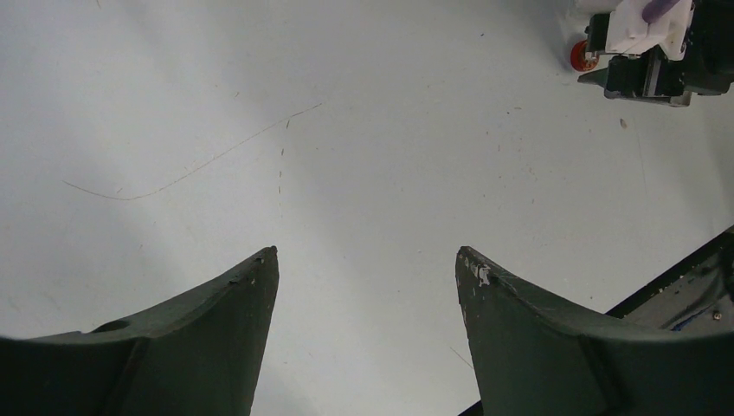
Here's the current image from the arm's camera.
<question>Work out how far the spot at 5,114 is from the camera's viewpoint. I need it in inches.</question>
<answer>8 in</answer>
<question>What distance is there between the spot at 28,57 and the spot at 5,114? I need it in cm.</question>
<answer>3 cm</answer>
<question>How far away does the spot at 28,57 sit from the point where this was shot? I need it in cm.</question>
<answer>21 cm</answer>
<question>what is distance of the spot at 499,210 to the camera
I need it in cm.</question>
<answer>33 cm</answer>
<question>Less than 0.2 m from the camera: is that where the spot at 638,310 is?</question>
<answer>No</answer>
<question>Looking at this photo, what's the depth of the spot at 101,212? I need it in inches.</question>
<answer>9 in</answer>
